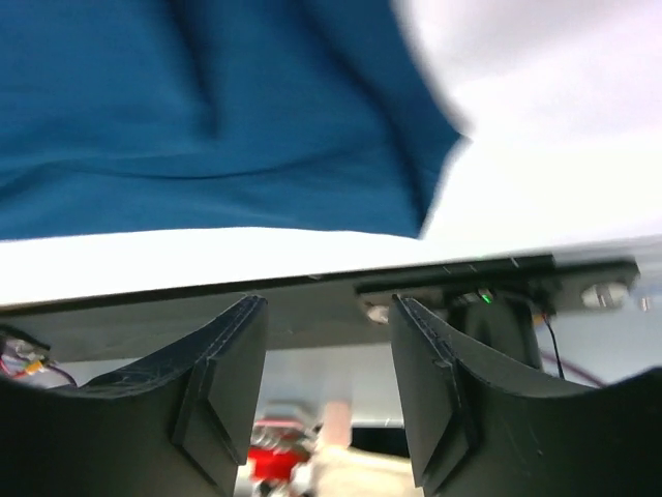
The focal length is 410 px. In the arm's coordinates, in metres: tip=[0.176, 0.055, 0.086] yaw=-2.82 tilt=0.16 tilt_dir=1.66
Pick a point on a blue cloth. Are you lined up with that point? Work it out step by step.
Blue cloth: pixel (173, 114)
Spot straight below the gripper: (329, 139)
Error right in the picture ≈ -0.071 m
Error up in the picture ≈ 0.012 m
Picture right, in the arm's axes = (cos(yaw), sin(yaw)) = (cos(-2.82), sin(-2.82)) = (-0.949, -0.316)
Picture up, in the arm's axes = (-sin(yaw), cos(yaw)) = (0.316, -0.949)
Move = error right · picture right + error up · picture up = -0.071 · (-0.949, -0.316) + 0.012 · (0.316, -0.949) = (0.071, 0.011) m
Goal = tip + move = (0.176, 0.055) + (0.071, 0.011) = (0.247, 0.066) m
Distance to move = √(0.071² + 0.011²) = 0.072 m
Lined up (within 0.02 m)? 0.072 ≥ 0.02, so no
